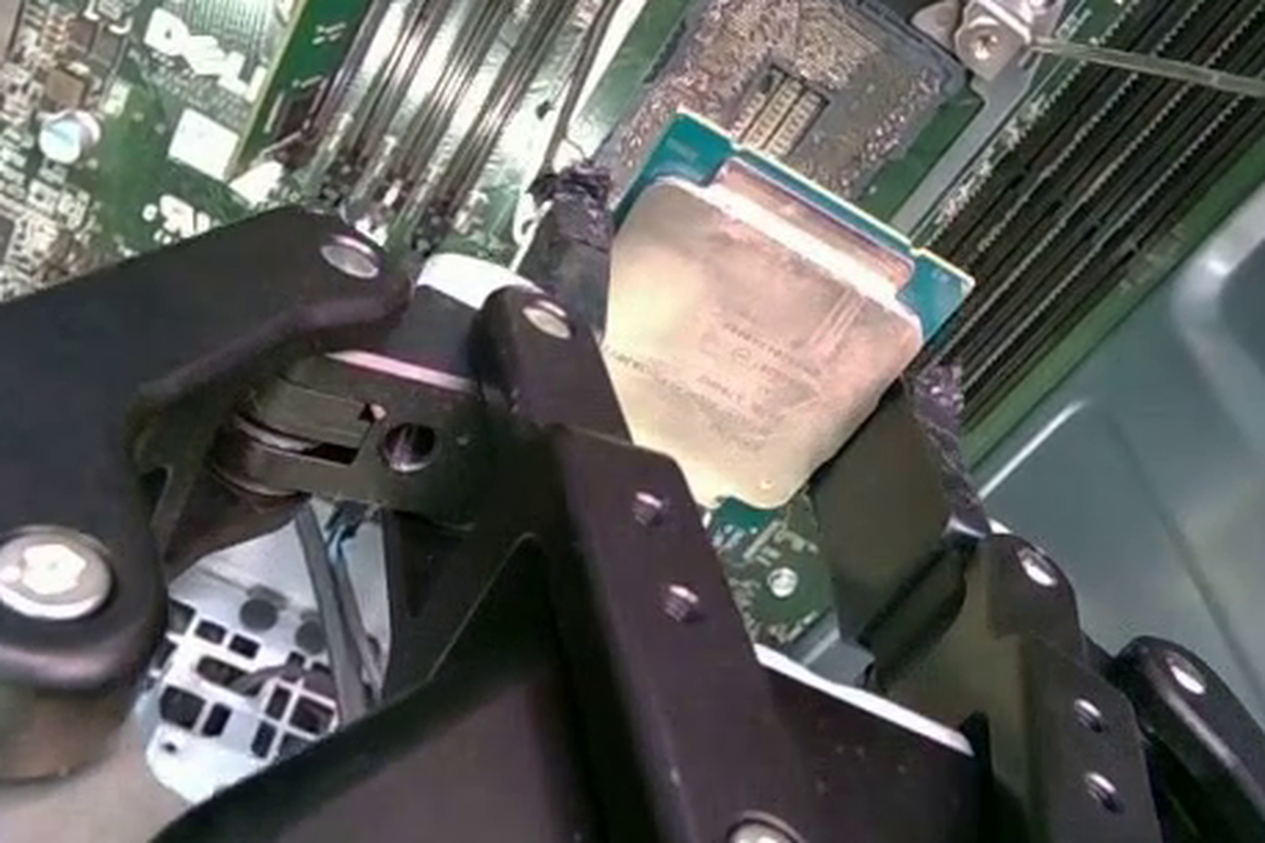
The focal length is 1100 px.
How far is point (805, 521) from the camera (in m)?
0.276
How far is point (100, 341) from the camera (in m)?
0.078
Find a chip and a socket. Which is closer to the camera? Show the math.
Chip: at (766, 324), depth ≈ 14.3 cm
Socket: at (835, 40), depth ≈ 20.5 cm
Compare the depths: 14.3 < 20.5
Answer: chip
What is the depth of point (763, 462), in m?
0.157
